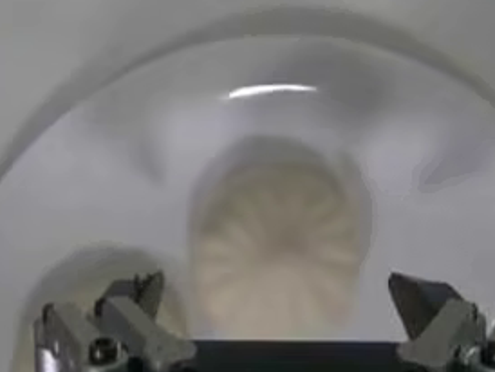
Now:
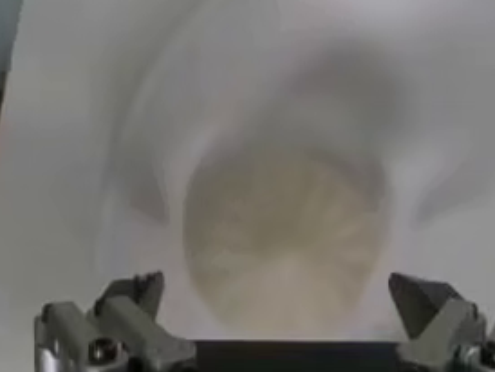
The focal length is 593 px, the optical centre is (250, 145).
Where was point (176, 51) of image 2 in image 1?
[7, 190]
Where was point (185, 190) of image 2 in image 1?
[22, 317]
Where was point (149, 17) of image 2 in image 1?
out of view
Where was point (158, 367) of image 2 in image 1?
on the gripper
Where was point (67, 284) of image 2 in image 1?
out of view
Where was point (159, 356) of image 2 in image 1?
on the gripper
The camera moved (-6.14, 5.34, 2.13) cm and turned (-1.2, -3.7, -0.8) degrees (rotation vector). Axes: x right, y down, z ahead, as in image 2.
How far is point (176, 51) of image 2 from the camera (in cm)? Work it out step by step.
In image 1: (7, 190)
Lens distortion: small
Corrected for the turn = (7, 190) rotated by (1.2, 3.7, 0.8) degrees = (50, 174)
Disparity in x = 50 - 176 = -126 px
Pixels from centre = 50 - 250 = -200 px
Depth = (focal length × move right - pixels from centre × move ahead) / disparity = (593 × (-6.14) - (-200) × 2.13) / (-126) = (-3641.02 - (-426)) / (-126) = -3215.02 / (-126) = 25.5 cm
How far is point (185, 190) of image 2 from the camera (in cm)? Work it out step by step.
In image 1: (22, 317)
Lens distortion: small
Corrected for the turn = (22, 317) rotated by (1.2, 3.7, 0.8) degrees = (64, 297)
Disparity in x = 64 - 185 = -121 px
Pixels from centre = 64 - 250 = -186 px
Depth = (focal length × move right - pixels from centre × move ahead) / disparity = (593 × (-6.14) - (-186) × 2.13) / (-121) = (-3641.02 - (-396.18)) / (-121) = -3244.84 / (-121) = 26.8 cm
